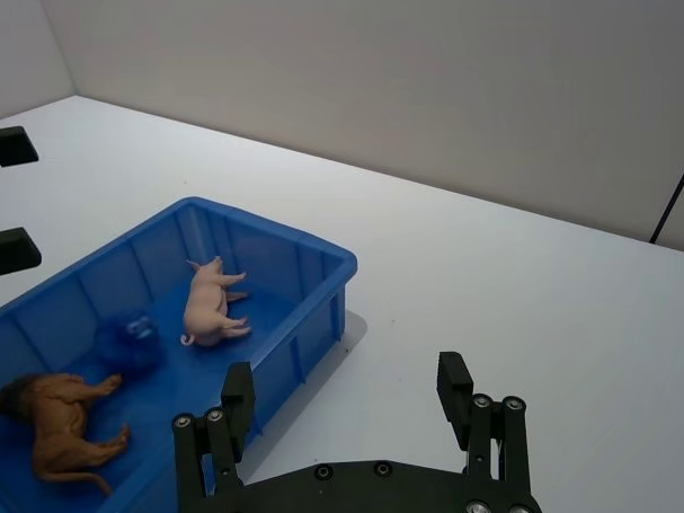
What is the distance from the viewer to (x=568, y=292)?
1.274 feet

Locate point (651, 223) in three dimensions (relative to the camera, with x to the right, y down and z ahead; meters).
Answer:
(0.302, -0.032, 0.436)

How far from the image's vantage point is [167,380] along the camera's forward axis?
319 mm

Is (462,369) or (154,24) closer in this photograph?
(462,369)

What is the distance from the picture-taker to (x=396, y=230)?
468 millimetres

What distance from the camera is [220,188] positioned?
549mm

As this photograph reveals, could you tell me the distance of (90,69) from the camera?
80.0 centimetres

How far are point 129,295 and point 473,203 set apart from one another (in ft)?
1.201

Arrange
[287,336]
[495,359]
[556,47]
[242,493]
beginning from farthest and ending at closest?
[556,47] > [495,359] > [287,336] > [242,493]

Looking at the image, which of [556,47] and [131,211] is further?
[131,211]

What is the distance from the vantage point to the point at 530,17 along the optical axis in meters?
0.397

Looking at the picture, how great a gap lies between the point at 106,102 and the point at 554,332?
2.788ft

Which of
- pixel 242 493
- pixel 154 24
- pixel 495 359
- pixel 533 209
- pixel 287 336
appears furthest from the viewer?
pixel 154 24

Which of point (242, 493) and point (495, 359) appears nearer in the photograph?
point (242, 493)

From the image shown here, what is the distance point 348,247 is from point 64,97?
73.1 cm

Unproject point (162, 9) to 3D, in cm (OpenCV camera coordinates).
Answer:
(-25.6, -35.3, 62.3)

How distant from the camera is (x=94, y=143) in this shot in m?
0.667

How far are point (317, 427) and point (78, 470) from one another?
0.145m

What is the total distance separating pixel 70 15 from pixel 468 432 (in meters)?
0.916

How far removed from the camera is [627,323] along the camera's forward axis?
0.358 meters

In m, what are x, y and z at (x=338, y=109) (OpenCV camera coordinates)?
(-0.004, -0.185, 0.560)

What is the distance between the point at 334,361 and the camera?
1.099ft

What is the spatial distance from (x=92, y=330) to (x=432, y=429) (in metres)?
0.262
